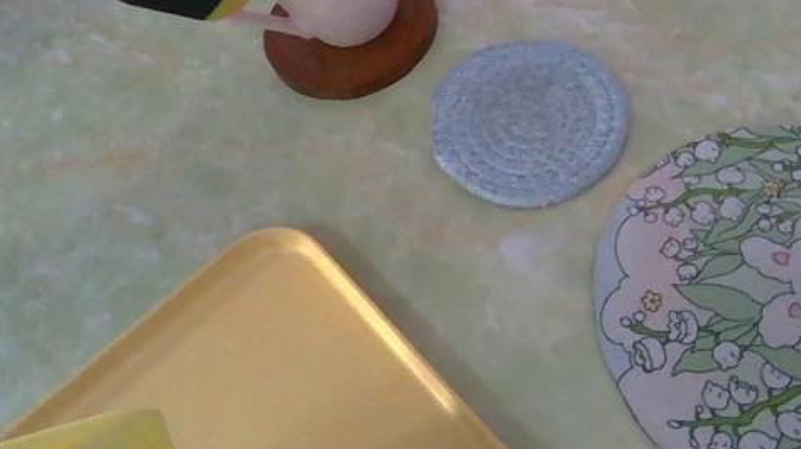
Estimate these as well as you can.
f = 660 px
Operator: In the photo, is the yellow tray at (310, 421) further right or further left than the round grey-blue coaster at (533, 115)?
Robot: left
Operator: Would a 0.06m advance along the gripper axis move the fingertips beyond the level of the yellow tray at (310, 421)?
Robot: no
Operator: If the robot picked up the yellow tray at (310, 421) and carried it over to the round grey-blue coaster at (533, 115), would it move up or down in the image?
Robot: up
